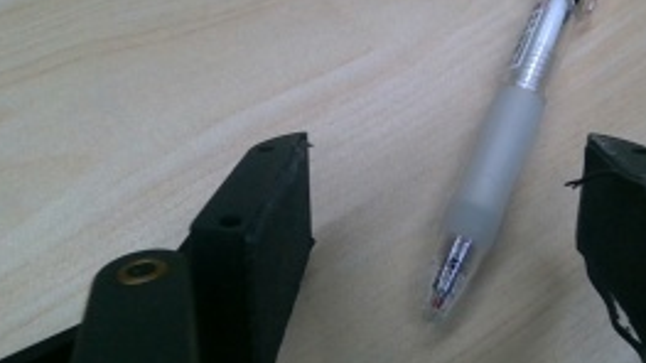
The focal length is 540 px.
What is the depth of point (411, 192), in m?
0.12
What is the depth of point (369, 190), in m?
0.12
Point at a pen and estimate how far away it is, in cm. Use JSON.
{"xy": [477, 207], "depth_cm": 11.0}
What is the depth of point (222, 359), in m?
0.07
